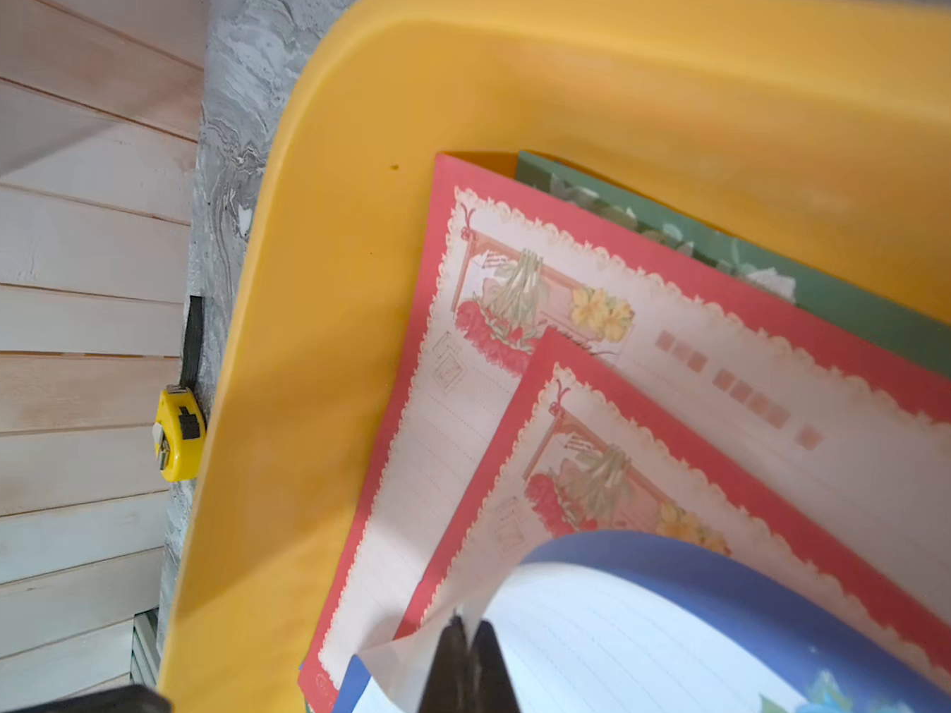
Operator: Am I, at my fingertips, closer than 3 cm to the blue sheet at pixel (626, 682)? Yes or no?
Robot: no
